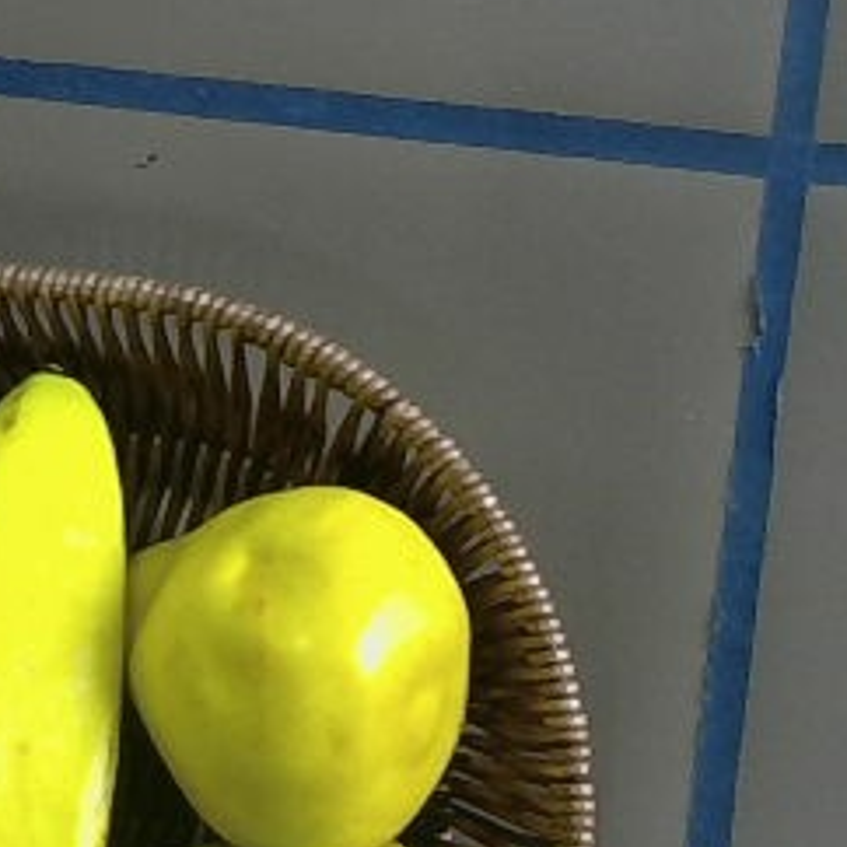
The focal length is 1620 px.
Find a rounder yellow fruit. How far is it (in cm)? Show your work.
Pixel: (299, 656)
Endpoints: (131, 673), (467, 673)
Size in pixels = 467 − 131 = 336 px
Physical size ≈ 6.7 cm
Depth = focal length × physical size / size in pixels = 1620 × 6.7 / 336 = 32.3 cm
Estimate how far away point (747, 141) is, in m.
0.392
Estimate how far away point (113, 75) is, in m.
0.410
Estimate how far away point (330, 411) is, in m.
0.364
